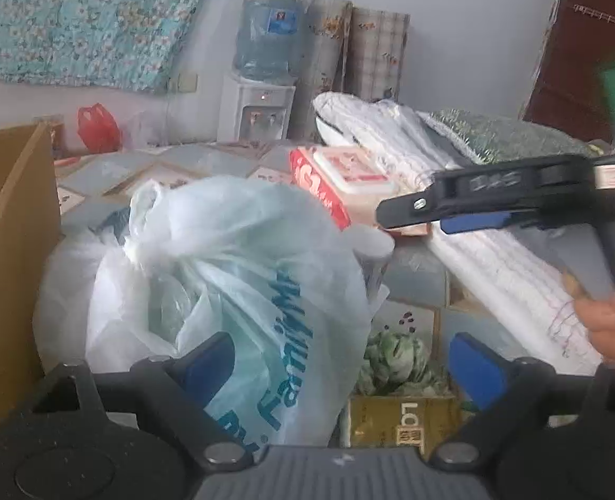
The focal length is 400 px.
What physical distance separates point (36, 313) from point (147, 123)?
1714mm

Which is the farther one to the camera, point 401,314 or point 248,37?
point 248,37

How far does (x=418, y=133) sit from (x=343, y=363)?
0.47m

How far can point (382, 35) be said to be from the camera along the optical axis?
1.68 m

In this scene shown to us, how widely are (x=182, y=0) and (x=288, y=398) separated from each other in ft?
5.93

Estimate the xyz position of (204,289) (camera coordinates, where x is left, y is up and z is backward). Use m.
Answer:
(0.054, -0.021, -0.202)

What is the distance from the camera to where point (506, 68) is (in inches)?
88.78

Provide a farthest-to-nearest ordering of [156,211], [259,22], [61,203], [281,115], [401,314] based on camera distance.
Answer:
[281,115], [259,22], [61,203], [401,314], [156,211]

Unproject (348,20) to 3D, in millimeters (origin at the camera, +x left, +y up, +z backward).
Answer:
(-174, 1068, -1629)

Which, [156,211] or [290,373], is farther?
[156,211]

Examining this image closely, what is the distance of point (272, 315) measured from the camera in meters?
0.20

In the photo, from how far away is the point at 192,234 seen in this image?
22.1 cm

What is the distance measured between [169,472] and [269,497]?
1.8 cm

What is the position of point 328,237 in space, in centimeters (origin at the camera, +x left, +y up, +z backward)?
(-1.5, 0.9, -27.3)

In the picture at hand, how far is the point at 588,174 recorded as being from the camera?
152 mm

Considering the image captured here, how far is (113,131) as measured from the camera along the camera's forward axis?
1538 millimetres

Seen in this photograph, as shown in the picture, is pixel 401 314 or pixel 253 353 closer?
pixel 253 353

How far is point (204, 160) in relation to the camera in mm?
574

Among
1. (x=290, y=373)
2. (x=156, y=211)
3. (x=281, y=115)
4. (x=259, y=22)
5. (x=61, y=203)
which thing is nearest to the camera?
(x=290, y=373)

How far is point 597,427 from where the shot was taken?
2.24 inches

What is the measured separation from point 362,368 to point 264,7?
160.5 centimetres

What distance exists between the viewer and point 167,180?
0.51m

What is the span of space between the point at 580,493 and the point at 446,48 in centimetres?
241.8
